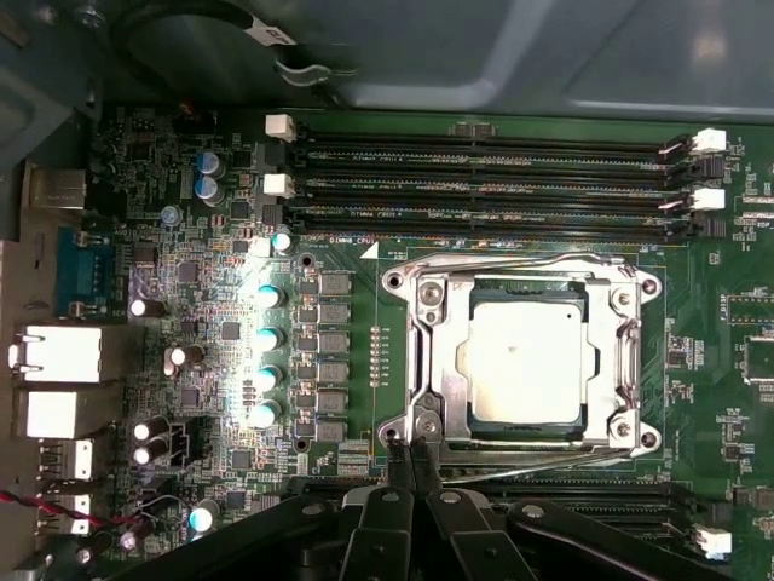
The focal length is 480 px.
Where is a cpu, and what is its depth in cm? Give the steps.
Location: (529, 360)
Endpoints: (457, 363), (581, 363)
Apparent size = 581 - 457 = 124 px
True size ≈ 4.4 cm
Distance from the camera = focal length * true size / apparent size = 480 * 4.4 / 124 = 17.0 cm
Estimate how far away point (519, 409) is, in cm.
17.0
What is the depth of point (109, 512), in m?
0.17
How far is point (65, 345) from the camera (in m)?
0.14
